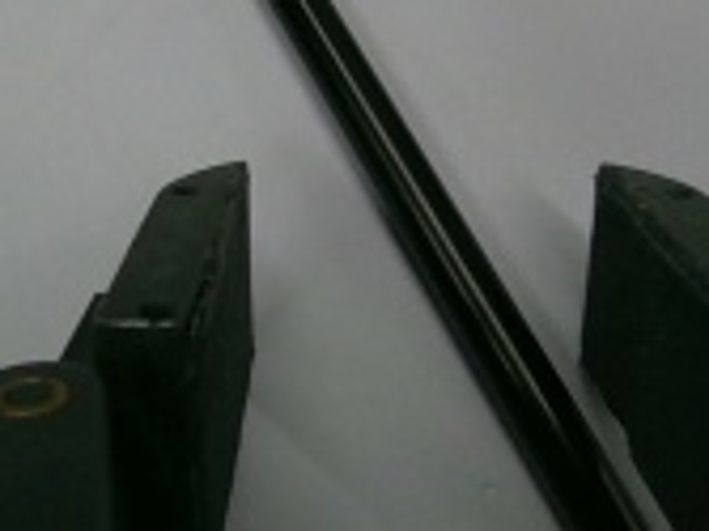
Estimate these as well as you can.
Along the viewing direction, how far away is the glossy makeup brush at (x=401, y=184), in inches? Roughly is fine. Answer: 4 in
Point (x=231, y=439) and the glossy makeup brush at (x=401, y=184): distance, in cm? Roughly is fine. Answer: 4 cm
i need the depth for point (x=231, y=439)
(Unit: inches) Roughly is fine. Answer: 3 in
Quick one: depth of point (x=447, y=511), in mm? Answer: 105 mm
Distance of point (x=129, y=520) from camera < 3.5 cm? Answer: no
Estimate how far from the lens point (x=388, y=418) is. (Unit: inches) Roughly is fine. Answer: 4 in
